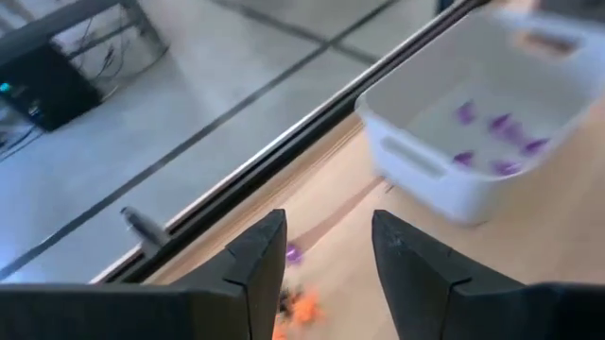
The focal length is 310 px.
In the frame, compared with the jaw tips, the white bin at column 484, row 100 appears higher.
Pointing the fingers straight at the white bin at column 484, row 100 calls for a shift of 19.1 cm to the right and 1.5 cm up.
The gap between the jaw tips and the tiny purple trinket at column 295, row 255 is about 18.4 cm.
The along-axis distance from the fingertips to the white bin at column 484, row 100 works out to 25.3 cm.
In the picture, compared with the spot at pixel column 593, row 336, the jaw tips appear higher.
